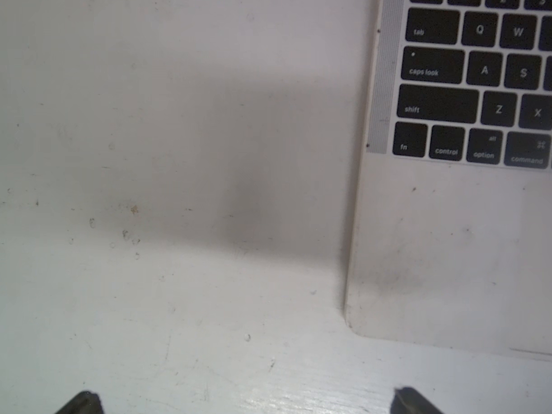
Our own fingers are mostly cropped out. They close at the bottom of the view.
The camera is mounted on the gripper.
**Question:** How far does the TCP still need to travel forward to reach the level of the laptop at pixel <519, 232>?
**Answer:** 7.9 cm

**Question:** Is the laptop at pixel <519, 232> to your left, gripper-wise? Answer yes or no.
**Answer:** no

